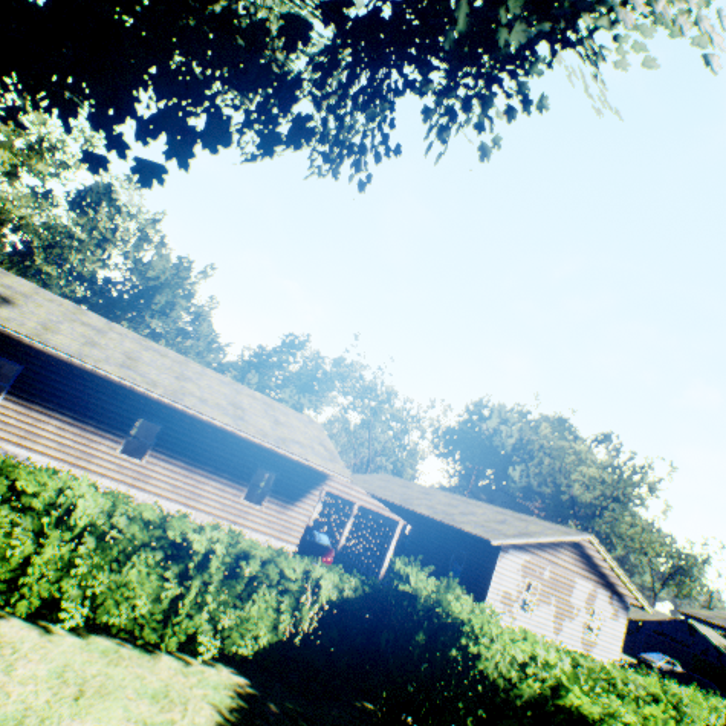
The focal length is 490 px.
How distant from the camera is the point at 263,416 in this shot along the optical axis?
22752 millimetres

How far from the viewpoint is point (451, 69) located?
26.5 ft

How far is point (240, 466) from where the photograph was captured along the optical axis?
2063cm

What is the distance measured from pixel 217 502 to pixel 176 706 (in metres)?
12.4

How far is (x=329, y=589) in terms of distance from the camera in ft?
36.4

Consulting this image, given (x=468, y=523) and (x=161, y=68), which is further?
(x=468, y=523)

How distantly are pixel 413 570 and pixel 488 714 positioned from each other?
403 centimetres

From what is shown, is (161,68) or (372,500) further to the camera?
(372,500)

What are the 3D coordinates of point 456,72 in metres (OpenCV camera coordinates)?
(1.61, -5.00, 8.04)

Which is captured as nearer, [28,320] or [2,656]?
[2,656]

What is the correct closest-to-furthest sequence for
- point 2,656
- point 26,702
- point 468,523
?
point 26,702, point 2,656, point 468,523

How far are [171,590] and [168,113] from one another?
9.15m

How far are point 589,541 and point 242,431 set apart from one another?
1907cm

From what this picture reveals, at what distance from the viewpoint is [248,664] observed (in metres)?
10.8

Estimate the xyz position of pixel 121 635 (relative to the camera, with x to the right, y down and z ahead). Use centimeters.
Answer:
(-434, 491, 948)

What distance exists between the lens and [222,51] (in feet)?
30.3

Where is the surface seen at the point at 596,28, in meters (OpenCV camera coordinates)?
(4.55, -6.51, 8.88)

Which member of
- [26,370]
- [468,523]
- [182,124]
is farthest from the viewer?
[468,523]

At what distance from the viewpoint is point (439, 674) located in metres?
8.57

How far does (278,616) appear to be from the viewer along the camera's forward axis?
10.6 metres

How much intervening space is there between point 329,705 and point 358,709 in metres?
0.77

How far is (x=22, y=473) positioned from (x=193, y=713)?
4.76 meters

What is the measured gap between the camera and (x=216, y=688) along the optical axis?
9.20 meters
